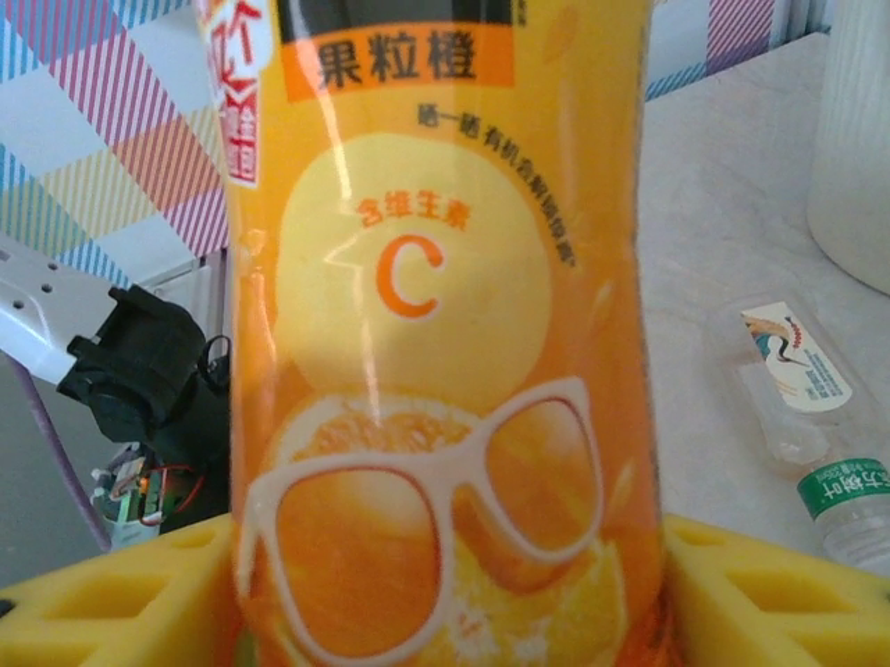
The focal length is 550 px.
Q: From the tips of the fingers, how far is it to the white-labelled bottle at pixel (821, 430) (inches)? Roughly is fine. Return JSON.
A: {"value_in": 10}
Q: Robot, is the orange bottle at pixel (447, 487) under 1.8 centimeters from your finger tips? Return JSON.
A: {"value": false}
